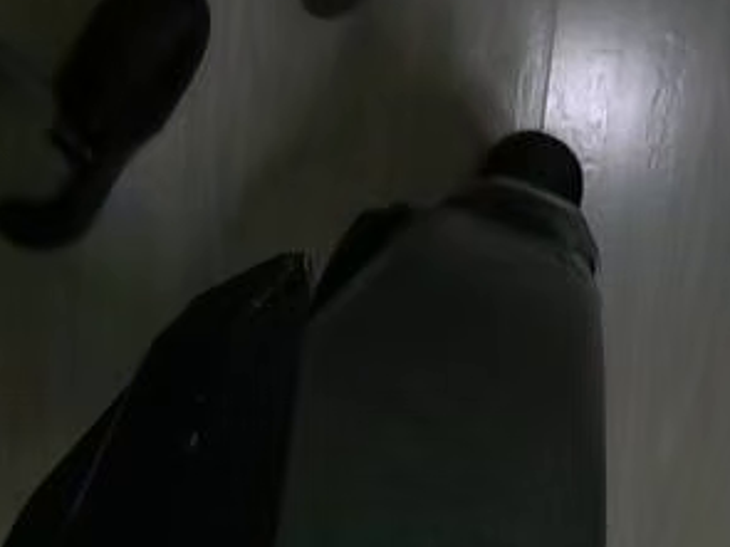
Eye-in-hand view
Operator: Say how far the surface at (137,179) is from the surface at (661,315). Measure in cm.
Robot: approximately 33.1 centimetres
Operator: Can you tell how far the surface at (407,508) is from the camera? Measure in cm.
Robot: approximately 14.1 centimetres
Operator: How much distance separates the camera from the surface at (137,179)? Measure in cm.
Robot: approximately 64.2 centimetres
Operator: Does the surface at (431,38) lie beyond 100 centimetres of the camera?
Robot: nope
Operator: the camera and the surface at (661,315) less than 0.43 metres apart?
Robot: nope
